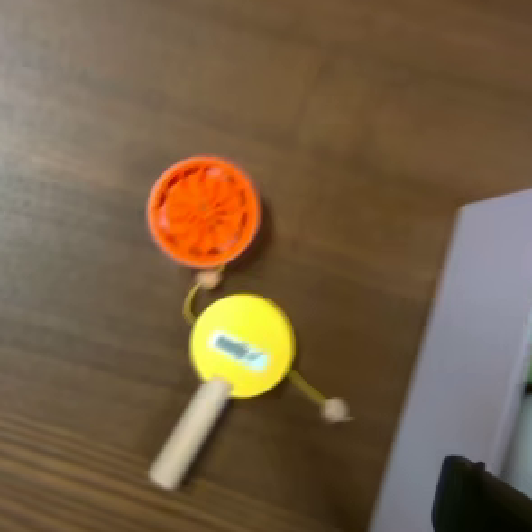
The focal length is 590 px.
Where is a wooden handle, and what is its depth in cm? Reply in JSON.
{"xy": [202, 410], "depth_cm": 28.1}
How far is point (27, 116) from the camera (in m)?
0.296
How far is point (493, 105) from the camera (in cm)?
29.9
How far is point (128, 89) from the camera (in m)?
0.297
